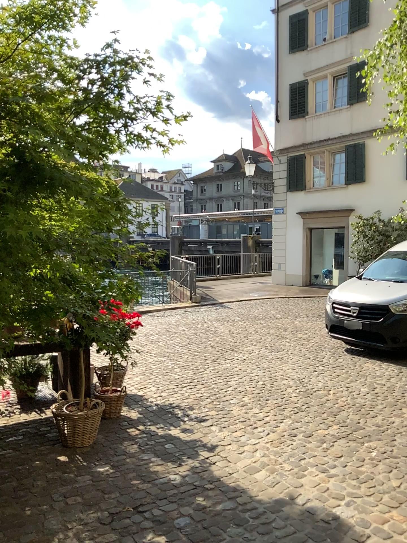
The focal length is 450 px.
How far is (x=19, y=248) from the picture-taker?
7.23 ft

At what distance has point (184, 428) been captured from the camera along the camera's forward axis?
13.2 ft

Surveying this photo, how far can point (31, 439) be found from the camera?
3.76 m

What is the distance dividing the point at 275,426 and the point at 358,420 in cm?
76

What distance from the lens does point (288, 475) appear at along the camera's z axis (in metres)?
3.07

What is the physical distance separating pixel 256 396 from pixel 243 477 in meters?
1.78

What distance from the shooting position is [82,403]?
392 cm

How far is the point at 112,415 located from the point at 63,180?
9.64 ft

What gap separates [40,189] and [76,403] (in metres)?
2.54

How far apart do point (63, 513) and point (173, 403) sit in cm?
218

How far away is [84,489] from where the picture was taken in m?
2.91

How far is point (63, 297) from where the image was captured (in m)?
2.57

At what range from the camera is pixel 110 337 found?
9.18ft

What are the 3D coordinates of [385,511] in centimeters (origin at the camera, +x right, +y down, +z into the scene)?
(105, 140, 262)

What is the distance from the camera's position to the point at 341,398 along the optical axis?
458 centimetres

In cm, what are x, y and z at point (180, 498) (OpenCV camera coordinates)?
(-15, 141, 279)

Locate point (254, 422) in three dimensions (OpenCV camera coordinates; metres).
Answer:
(0.46, 1.39, 4.10)
